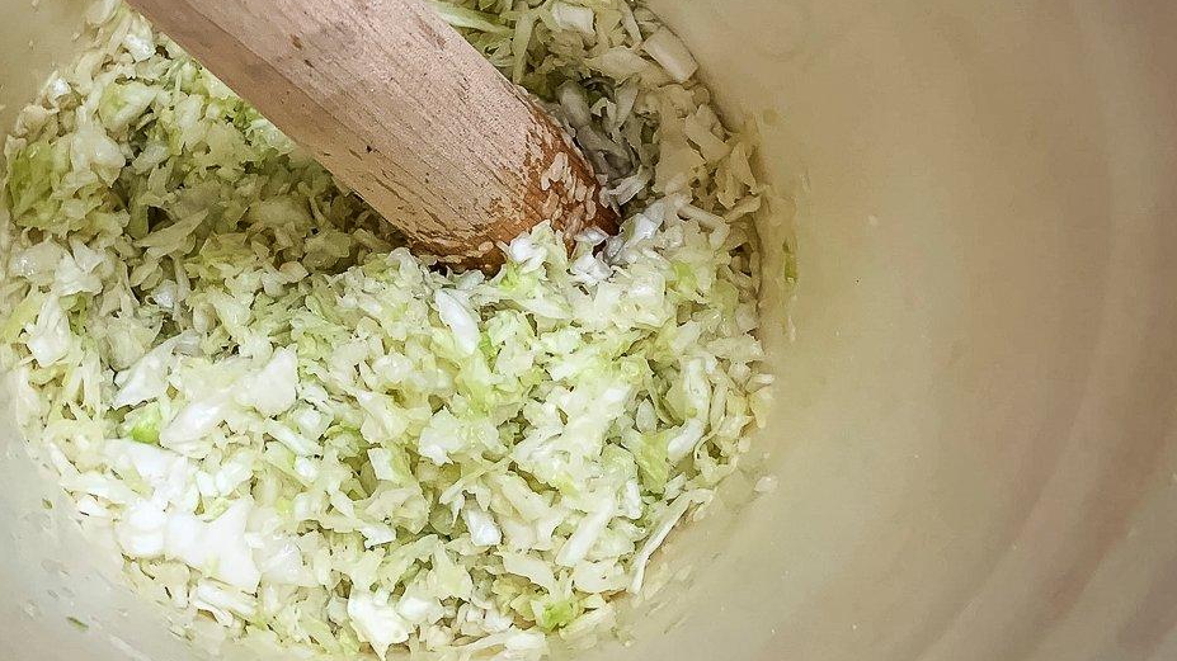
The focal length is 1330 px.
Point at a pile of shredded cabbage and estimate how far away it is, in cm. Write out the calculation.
Location: (372, 352)
Edge pixels: (19, 382), (757, 267)
Size in the image = √((757 − 19)² + (382 − 267)²) = 747 px
Real size ≈ 21.0 cm
Depth = focal length × real size ÷ size in the image = 1330 × 21.0 ÷ 747 = 37.4 cm
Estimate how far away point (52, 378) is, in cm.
37.7
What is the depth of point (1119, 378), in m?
0.28
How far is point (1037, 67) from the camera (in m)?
0.30
